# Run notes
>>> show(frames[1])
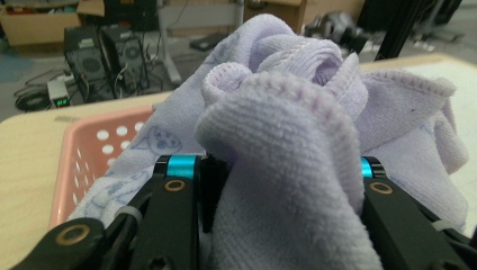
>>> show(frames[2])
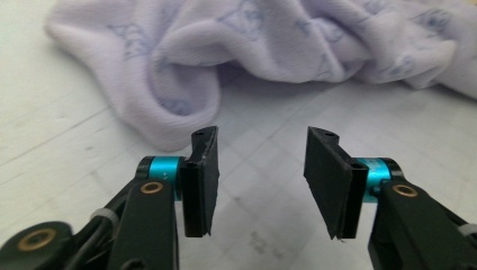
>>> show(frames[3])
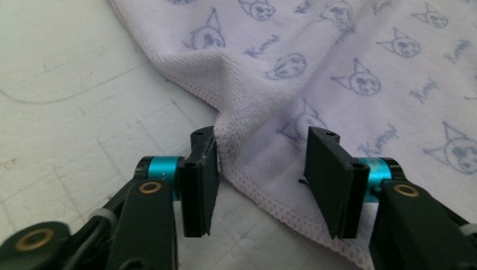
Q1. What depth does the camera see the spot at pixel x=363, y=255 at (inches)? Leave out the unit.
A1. 3.2

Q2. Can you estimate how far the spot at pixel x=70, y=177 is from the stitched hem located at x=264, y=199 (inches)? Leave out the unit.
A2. 3.2

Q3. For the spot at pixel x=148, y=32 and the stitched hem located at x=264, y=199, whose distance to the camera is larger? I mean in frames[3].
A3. spot at pixel x=148, y=32

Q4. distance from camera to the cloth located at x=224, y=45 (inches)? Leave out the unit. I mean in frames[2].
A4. 5.0

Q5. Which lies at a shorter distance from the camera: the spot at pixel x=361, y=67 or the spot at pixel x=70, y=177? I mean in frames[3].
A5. spot at pixel x=70, y=177

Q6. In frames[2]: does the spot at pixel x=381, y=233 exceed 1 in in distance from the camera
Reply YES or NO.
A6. YES

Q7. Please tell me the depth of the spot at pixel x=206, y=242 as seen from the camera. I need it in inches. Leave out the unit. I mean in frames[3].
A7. 3.8

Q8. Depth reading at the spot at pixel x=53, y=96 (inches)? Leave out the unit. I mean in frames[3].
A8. 4.8

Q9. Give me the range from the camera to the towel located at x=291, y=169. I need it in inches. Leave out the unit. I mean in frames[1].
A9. 2.2

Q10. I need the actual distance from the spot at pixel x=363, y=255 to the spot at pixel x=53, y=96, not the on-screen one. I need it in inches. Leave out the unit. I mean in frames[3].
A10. 6.0

